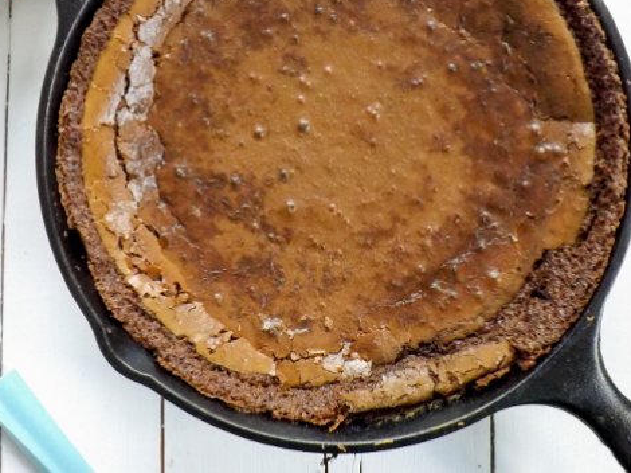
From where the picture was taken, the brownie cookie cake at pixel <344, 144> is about 26.1 inches away.
